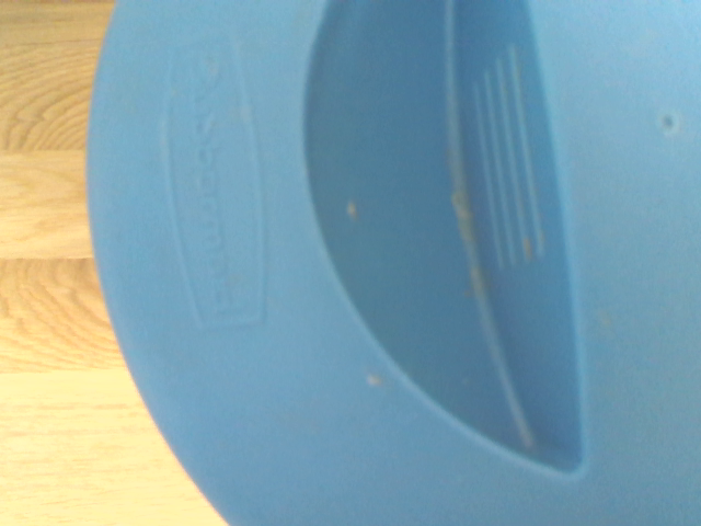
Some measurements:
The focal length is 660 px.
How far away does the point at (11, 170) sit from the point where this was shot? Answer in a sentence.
From where the picture was taken, the point at (11, 170) is about 31 centimetres away.
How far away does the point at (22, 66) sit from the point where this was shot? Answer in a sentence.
From where the picture was taken, the point at (22, 66) is about 31 centimetres away.
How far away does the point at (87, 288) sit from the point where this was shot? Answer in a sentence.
From where the picture was taken, the point at (87, 288) is about 31 centimetres away.
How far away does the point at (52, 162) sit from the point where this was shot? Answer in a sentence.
From where the picture was taken, the point at (52, 162) is about 31 centimetres away.
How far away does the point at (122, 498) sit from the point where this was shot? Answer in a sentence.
From where the picture was taken, the point at (122, 498) is about 30 centimetres away.
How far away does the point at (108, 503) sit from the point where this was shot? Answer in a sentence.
From where the picture was taken, the point at (108, 503) is about 29 centimetres away.
